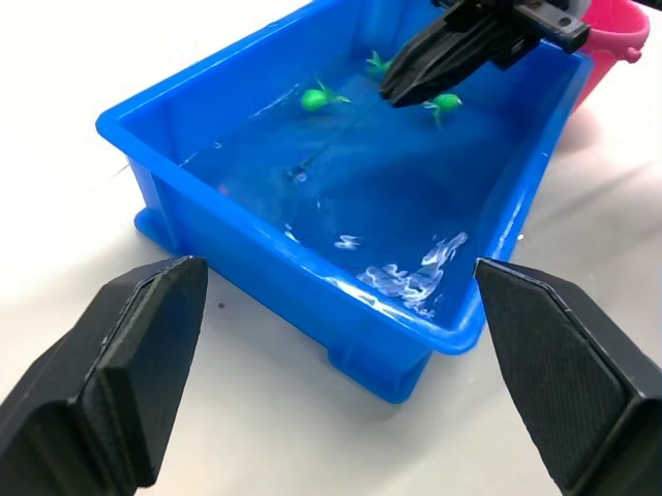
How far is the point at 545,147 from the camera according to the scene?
22.5 centimetres

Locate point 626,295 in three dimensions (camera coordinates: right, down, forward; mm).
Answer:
(211, 33, 281)

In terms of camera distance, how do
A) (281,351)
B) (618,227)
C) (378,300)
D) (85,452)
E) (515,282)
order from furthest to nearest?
(618,227), (281,351), (378,300), (515,282), (85,452)

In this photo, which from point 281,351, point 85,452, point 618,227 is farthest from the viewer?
point 618,227

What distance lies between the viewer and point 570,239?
305 mm

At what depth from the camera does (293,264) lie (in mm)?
161

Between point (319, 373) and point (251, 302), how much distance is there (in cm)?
5.5

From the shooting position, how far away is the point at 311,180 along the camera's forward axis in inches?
10.74

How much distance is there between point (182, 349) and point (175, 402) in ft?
0.034

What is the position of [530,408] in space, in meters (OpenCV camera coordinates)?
(0.039, 0.031, 0.077)

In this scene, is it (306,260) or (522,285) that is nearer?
(522,285)

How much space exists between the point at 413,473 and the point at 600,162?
0.337 metres

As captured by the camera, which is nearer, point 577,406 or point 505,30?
point 577,406

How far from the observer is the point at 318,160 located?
284mm

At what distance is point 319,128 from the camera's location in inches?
11.94

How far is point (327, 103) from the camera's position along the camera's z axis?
0.322 metres

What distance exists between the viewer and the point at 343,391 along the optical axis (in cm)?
20.4

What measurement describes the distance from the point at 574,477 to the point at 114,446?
0.240 ft

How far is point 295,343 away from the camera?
216 mm

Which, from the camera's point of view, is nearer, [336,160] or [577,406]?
[577,406]

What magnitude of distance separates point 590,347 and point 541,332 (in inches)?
0.43

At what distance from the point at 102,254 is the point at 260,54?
158 millimetres

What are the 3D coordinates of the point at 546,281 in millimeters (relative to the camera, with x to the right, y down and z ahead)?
(41, 6, 75)
